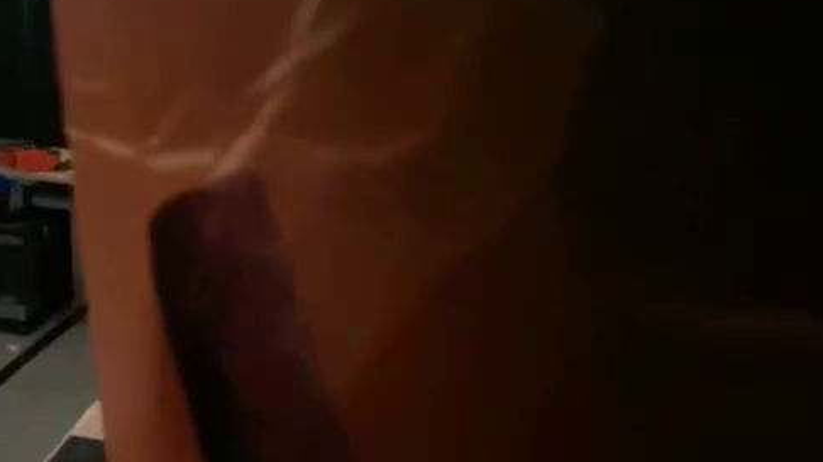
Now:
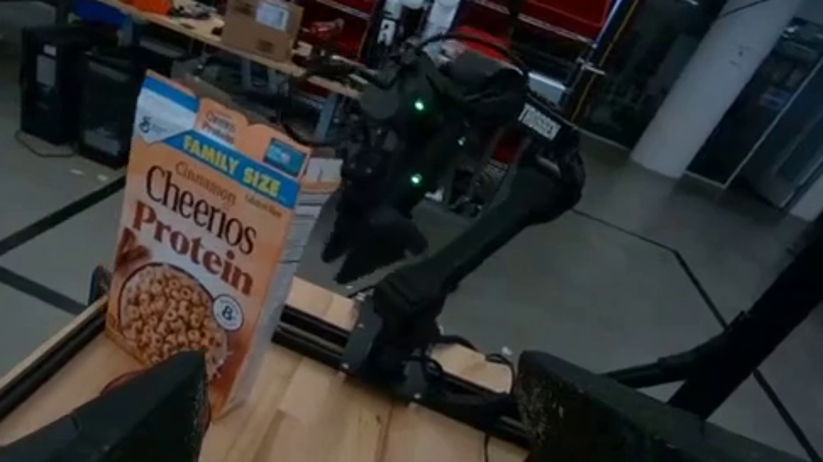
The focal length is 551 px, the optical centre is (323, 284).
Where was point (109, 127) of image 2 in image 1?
[11, 294]
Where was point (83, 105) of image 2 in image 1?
out of view
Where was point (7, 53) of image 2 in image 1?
out of view
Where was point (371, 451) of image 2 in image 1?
out of view
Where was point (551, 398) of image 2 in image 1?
on the gripper
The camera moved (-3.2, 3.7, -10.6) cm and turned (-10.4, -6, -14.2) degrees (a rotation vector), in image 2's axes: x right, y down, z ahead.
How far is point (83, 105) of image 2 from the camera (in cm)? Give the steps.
In image 1: out of view, so can't triangulate
Depth ~ 290.8 cm
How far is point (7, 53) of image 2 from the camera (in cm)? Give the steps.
In image 1: out of view, so can't triangulate
Depth ~ 393.8 cm
